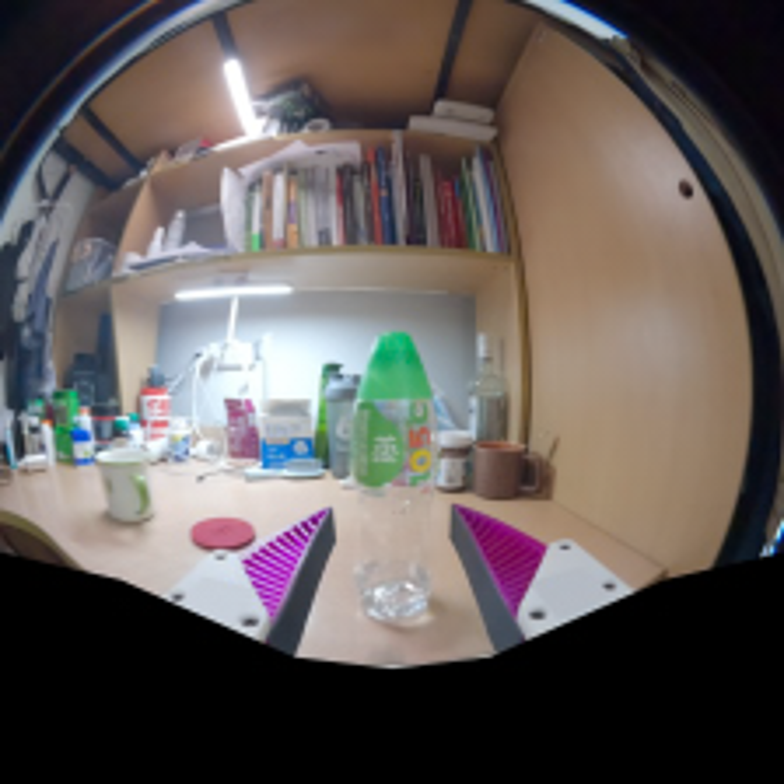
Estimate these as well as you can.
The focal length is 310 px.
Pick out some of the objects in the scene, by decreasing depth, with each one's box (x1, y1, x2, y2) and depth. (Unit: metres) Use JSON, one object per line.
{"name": "clear glass bottle", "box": [469, 332, 508, 441], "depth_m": 0.623}
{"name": "gray water bottle", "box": [326, 374, 360, 480], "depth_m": 0.603}
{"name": "book", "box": [420, 154, 441, 245], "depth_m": 0.562}
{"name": "book", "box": [388, 130, 410, 245], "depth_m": 0.532}
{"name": "brown mug", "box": [472, 441, 546, 500], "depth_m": 0.488}
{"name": "red round coaster", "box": [192, 518, 256, 550], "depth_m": 0.303}
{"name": "clear plastic bottle", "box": [350, 332, 434, 623], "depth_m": 0.190}

